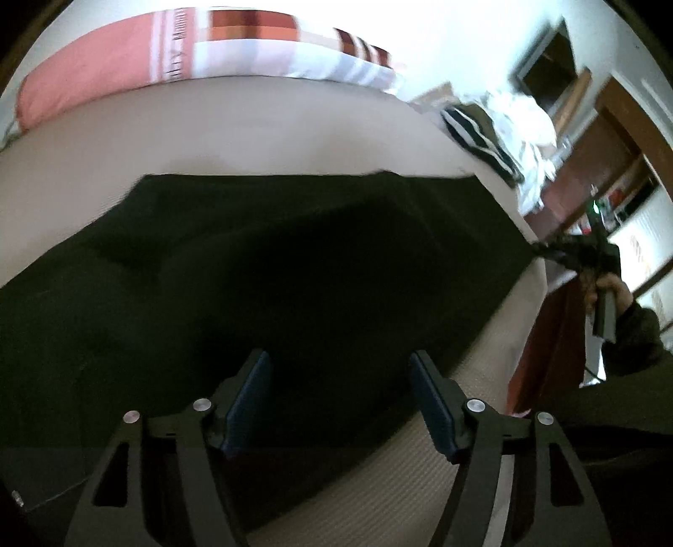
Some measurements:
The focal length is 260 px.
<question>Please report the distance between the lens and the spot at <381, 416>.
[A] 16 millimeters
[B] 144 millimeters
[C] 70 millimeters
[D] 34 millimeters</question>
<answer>B</answer>
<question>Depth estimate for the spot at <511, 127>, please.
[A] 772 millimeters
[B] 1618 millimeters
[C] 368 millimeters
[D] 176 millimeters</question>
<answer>A</answer>
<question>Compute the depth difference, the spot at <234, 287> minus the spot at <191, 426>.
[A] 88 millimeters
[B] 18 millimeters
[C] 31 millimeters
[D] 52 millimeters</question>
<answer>A</answer>
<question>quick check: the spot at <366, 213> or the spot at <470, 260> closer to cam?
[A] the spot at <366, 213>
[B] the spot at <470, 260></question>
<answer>A</answer>
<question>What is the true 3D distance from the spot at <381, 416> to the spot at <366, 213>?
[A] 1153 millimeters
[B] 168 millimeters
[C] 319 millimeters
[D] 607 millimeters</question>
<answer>B</answer>
